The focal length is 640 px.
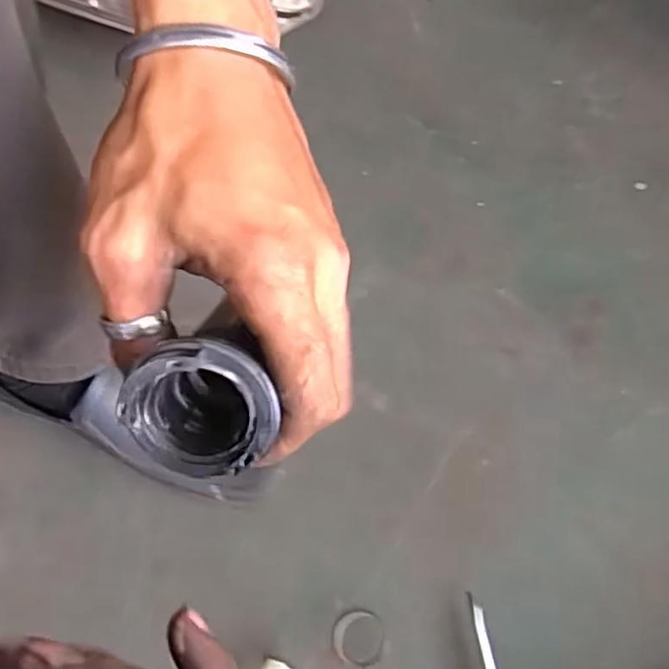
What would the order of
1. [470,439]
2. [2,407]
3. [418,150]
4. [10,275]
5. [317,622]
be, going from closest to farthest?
[10,275] < [317,622] < [470,439] < [2,407] < [418,150]

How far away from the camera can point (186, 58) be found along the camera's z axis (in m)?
0.194

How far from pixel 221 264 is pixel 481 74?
53.5 cm

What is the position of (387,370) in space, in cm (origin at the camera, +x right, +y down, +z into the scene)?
(4.3, 2.8, 50.8)

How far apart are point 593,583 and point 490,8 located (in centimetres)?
56.8

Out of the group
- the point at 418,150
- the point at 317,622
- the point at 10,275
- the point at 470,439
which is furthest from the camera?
the point at 418,150

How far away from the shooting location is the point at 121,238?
7.40 inches

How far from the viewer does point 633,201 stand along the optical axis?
21.75 inches

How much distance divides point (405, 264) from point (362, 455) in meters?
0.171

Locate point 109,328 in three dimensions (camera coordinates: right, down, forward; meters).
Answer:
(-0.069, -0.002, 0.202)

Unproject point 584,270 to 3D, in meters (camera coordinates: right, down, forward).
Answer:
(0.215, -0.055, 0.533)

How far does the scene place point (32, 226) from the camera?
12.06 inches

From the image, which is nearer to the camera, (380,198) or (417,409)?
(417,409)

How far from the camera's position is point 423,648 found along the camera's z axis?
42.6 centimetres

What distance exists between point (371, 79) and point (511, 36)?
155mm

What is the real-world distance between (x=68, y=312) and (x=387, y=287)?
10.45 inches

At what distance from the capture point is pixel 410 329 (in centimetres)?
52.2

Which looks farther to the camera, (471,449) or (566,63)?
(566,63)

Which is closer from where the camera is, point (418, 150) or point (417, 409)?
point (417, 409)

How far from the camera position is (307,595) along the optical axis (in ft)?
1.473

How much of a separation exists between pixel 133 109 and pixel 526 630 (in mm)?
402

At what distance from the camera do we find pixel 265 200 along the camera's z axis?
0.605 ft

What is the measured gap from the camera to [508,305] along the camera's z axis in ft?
1.719
